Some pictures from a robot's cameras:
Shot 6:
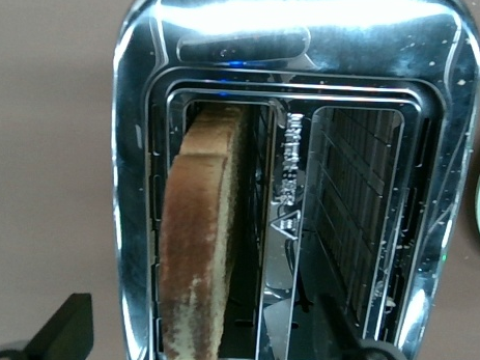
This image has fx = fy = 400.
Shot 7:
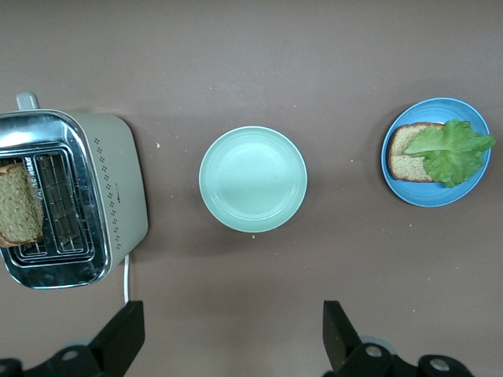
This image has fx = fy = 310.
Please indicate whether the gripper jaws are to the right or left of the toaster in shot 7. Right
